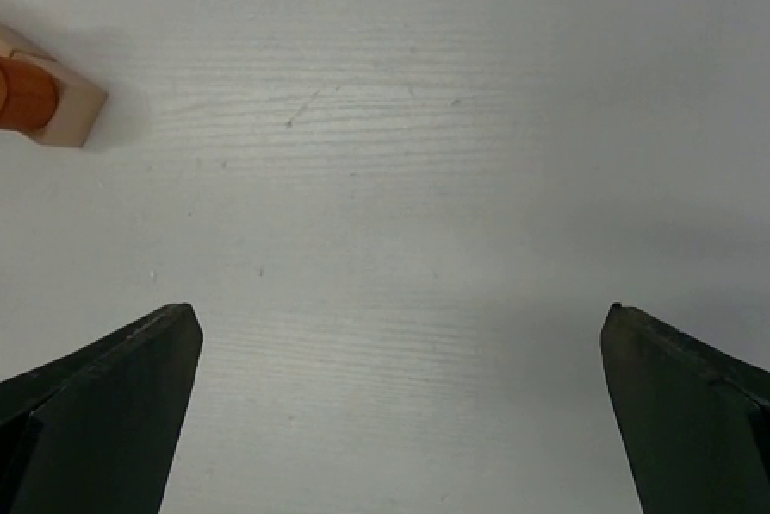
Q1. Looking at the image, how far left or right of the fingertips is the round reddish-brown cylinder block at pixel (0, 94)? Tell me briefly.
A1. Close to 152 mm to the left.

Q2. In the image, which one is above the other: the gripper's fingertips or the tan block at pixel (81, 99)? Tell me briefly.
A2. In the image, the tan block at pixel (81, 99) is above the gripper's fingertips.

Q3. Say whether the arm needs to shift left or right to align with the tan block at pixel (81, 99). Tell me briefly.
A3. From what I can see, left.

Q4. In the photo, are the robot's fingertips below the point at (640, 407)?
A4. No.

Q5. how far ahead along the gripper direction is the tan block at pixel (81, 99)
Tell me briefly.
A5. 155 mm ahead.

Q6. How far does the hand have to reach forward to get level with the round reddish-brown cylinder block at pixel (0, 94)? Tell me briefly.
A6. 124 mm in the pointing direction.

